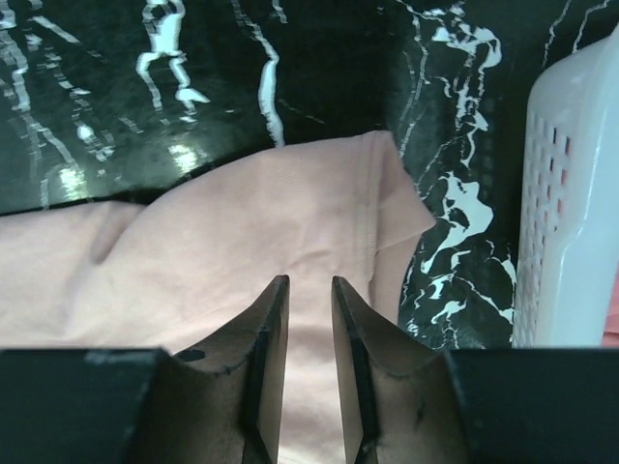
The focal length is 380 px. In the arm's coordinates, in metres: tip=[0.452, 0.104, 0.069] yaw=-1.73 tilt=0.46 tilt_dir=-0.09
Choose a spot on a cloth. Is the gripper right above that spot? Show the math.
Cloth: at (103, 275)
Where the gripper would land: (313, 236)
Offset right in the picture ≈ -0.108 m
Offset up in the picture ≈ -0.018 m
Picture right, in the arm's axes = (cos(yaw), sin(yaw)) = (cos(-1.73), sin(-1.73)) = (-0.159, -0.987)
Picture up, in the arm's axes = (-sin(yaw), cos(yaw)) = (0.987, -0.159)
Move = offset right · picture right + offset up · picture up = -0.108 · (-0.159, -0.987) + (-0.018) · (0.987, -0.159) = (-0.001, 0.109) m
New position = tip + move = (0.452, 0.104) + (-0.001, 0.109) = (0.451, 0.213) m
Distance to move = √((-0.001)² + 0.109²) = 0.109 m
Lined up (within 0.02 m)? 0.109 ≥ 0.02, so no
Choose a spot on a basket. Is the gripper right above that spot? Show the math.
Basket: at (568, 255)
Where the gripper would land: (313, 236)
Offset right in the picture ≈ 0.066 m
Offset up in the picture ≈ 0.036 m, ignoring height (the point only appears below the landing spot because of the viewpoint)
Picture right, in the arm's axes = (cos(yaw), sin(yaw)) = (cos(-1.73), sin(-1.73)) = (-0.159, -0.987)
Picture up, in the arm's axes = (-sin(yaw), cos(yaw)) = (0.987, -0.159)
Move = offset right · picture right + offset up · picture up = 0.066 · (-0.159, -0.987) + 0.036 · (0.987, -0.159) = (0.025, -0.071) m
New position = tip + move = (0.452, 0.104) + (0.025, -0.071) = (0.477, 0.033) m
Distance to move = √(0.025² + (-0.071)²) = 0.075 m
Lined up (within 0.02 m)? 0.075 ≥ 0.02, so no
